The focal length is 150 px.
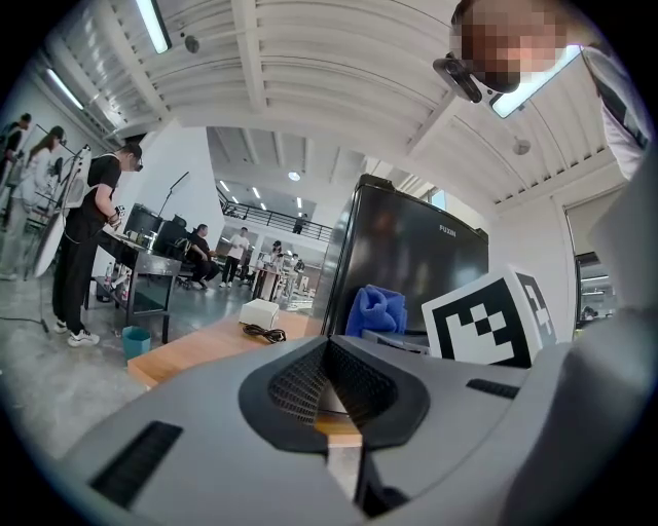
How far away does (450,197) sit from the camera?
9.985 ft

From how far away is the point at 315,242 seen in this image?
5.725m

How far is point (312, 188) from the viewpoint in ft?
20.870

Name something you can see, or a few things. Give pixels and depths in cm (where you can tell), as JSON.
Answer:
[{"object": "black cable", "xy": [269, 334]}, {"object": "blue cloth", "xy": [376, 309], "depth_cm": 17.6}, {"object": "fridge", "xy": [410, 258], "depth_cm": 27.4}]

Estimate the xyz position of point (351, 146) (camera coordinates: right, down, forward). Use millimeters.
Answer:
(299, -1374, 1605)

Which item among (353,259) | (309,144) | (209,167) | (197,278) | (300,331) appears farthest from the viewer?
(309,144)

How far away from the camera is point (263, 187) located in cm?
614.7

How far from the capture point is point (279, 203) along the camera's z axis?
638.3 centimetres

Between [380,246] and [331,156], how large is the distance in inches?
252.49

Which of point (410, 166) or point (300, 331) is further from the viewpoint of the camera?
point (410, 166)

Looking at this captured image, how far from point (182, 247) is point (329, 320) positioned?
3067 millimetres

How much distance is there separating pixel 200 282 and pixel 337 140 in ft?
11.504

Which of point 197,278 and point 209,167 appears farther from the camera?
point 209,167

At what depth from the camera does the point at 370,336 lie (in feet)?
0.561

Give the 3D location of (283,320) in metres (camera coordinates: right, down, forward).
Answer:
(-0.251, 0.348, 0.863)

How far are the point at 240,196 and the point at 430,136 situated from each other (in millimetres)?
7140

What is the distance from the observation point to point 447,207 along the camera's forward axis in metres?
3.123

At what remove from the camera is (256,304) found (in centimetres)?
70.9
